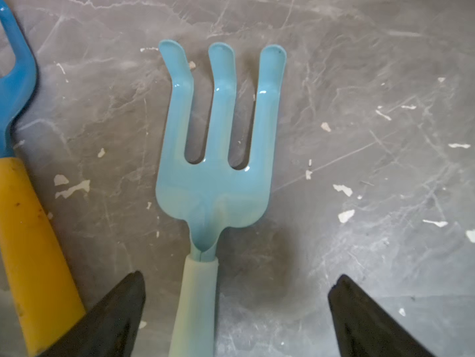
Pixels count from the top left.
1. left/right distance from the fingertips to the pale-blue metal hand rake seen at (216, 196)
0.9 centimeters left
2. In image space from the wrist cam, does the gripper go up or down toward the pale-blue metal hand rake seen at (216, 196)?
up
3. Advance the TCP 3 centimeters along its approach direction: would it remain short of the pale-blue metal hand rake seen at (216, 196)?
yes
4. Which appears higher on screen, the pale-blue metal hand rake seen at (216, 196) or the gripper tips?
the pale-blue metal hand rake seen at (216, 196)
